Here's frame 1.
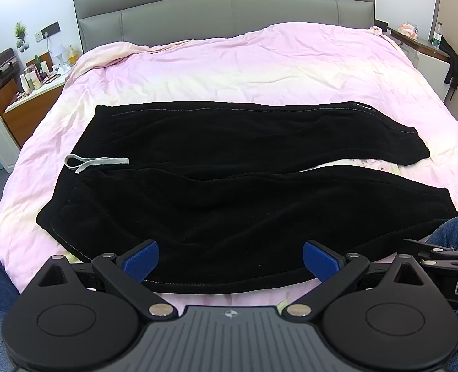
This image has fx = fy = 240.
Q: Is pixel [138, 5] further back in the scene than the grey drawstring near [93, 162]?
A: Yes.
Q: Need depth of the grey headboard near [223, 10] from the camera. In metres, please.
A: 1.151 meters.
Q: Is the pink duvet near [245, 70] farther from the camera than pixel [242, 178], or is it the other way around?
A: The pink duvet near [245, 70].
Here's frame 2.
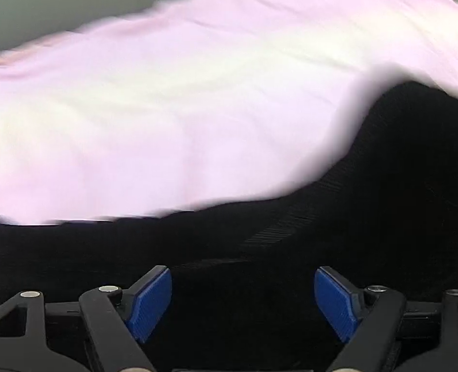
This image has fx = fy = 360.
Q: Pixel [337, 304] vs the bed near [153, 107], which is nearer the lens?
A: Pixel [337, 304].
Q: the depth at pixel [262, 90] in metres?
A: 0.531 meters.
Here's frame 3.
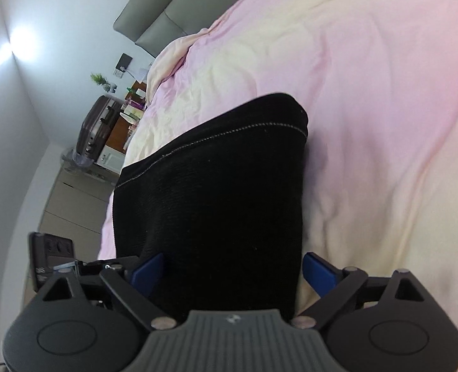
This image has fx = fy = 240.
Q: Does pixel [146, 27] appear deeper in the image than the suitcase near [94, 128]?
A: No.
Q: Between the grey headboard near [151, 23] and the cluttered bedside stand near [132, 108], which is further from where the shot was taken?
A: The cluttered bedside stand.
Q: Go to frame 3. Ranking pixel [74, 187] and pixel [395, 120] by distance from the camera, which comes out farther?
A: Pixel [74, 187].
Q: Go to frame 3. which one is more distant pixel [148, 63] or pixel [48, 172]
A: Pixel [48, 172].
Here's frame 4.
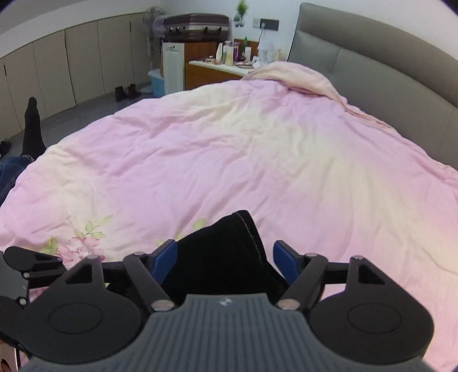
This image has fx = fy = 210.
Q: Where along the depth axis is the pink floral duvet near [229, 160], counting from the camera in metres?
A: 0.428 meters.
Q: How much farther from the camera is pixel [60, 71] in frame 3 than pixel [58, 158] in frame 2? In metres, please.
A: 1.101 meters.
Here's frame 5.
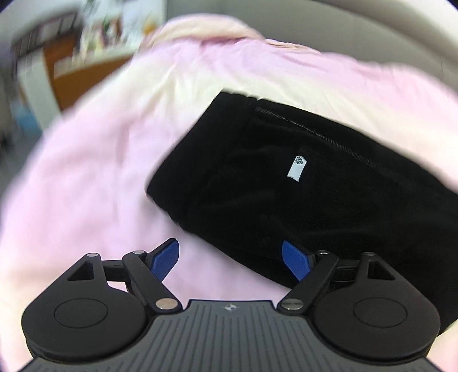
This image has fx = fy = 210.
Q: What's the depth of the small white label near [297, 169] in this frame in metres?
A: 0.246 meters.
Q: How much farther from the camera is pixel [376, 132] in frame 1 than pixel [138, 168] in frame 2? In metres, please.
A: 0.132 meters.
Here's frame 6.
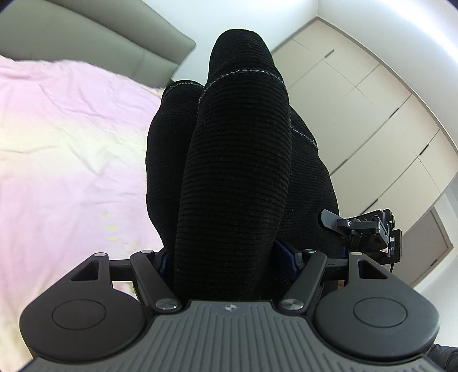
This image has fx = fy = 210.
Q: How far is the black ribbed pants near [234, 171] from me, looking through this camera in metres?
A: 0.086 meters.
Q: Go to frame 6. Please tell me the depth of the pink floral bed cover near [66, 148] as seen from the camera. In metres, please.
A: 0.414 meters.
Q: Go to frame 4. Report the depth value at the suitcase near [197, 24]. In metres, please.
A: 1.339 meters.
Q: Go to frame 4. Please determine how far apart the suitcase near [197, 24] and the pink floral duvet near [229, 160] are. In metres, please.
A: 1.621 meters.
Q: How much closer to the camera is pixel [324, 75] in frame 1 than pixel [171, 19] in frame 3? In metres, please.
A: 0.199 meters.
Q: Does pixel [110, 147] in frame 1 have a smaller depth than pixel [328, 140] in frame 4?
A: No.
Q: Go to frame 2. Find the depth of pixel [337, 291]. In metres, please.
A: 0.113 meters.
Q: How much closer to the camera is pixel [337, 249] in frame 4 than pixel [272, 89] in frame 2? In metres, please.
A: 0.237 meters.
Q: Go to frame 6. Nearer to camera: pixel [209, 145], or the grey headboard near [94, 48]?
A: Pixel [209, 145].
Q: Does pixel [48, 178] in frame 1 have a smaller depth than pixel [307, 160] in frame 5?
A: No.
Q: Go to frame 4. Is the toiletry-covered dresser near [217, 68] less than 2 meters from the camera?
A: Yes.
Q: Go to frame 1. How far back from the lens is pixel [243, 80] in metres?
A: 0.789 meters.
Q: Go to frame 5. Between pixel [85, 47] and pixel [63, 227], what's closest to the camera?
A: Pixel [63, 227].
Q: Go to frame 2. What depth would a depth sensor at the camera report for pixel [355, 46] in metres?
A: 0.609 meters.
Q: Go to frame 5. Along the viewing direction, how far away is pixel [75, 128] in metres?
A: 0.267 meters.
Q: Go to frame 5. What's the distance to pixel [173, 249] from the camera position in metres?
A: 0.128 meters.
